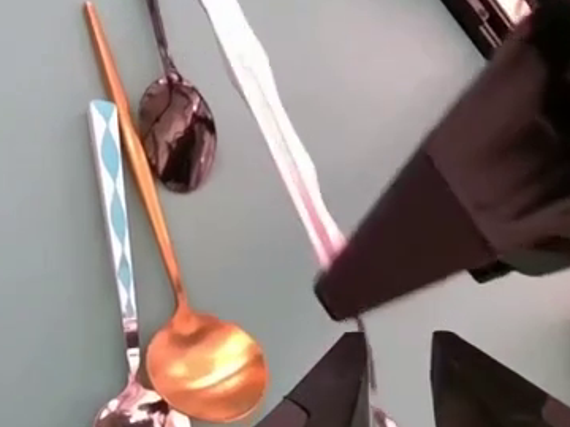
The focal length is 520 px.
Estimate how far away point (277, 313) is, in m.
0.260
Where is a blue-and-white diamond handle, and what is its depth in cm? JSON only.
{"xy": [103, 125], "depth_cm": 22.5}
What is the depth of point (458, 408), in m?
0.087
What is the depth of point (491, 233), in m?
0.115
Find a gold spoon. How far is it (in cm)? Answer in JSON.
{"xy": [206, 364], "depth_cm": 20.9}
